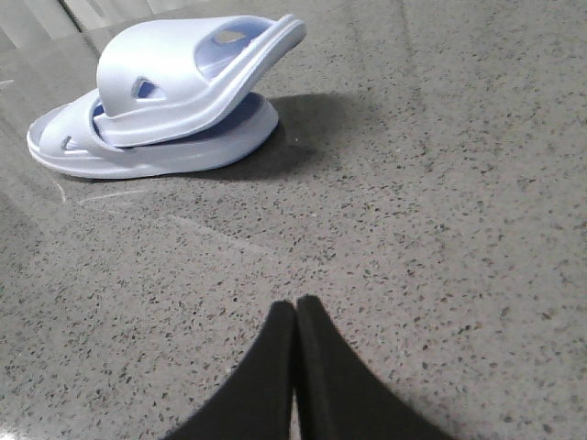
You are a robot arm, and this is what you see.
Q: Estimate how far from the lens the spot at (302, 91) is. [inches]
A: It's about 14.5 inches away.
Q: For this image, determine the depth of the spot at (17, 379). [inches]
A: It's 9.4 inches away.
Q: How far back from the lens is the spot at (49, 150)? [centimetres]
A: Depth: 37.2 centimetres.
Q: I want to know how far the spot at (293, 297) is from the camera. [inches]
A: I'd estimate 8.4 inches.
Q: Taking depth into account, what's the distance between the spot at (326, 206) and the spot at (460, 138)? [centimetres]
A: About 8.4 centimetres, straight-line.
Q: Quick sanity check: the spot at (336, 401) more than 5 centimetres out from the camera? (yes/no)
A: yes
